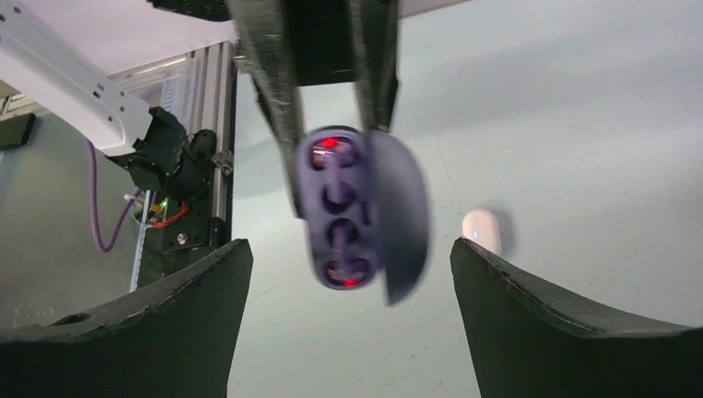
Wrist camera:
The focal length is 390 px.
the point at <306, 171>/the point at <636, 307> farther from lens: the point at <636, 307>
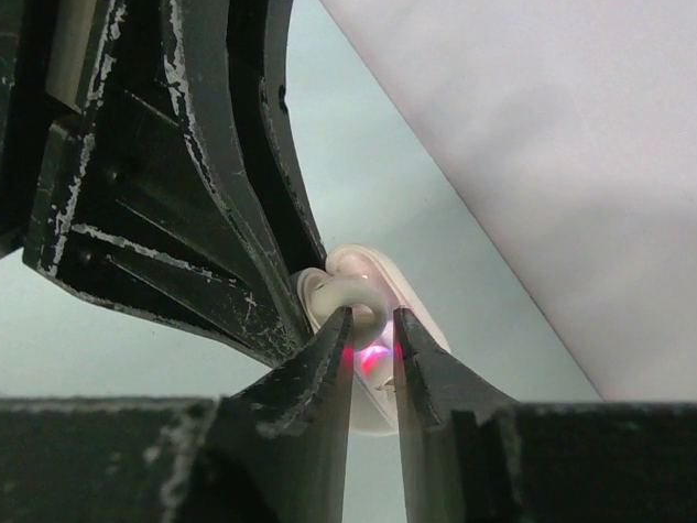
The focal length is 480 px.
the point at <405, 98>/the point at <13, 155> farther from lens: the point at <405, 98>
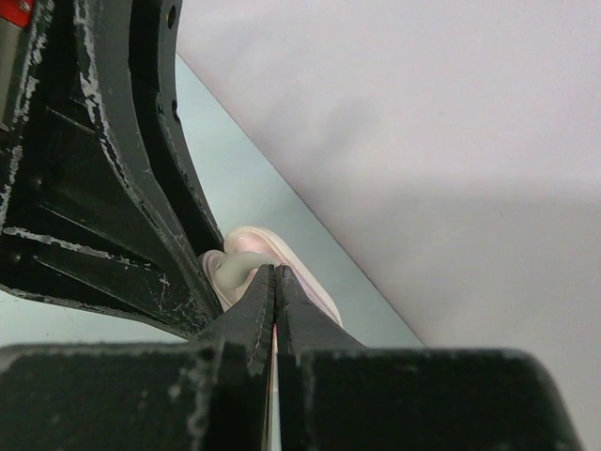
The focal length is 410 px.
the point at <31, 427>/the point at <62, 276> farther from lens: the point at <62, 276>
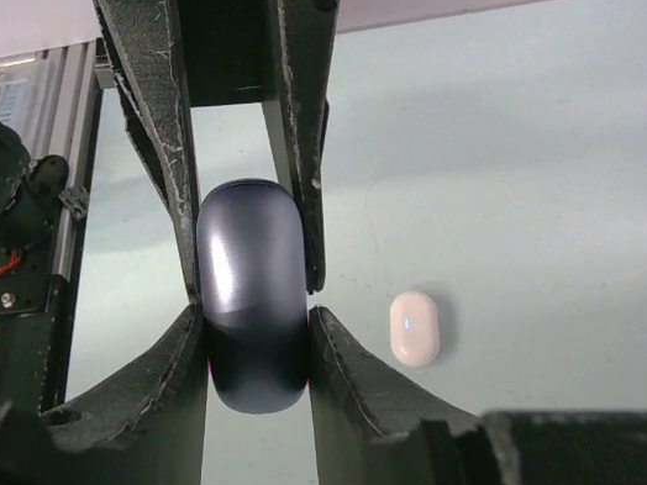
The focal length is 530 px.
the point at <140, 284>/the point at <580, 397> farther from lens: the point at <140, 284>
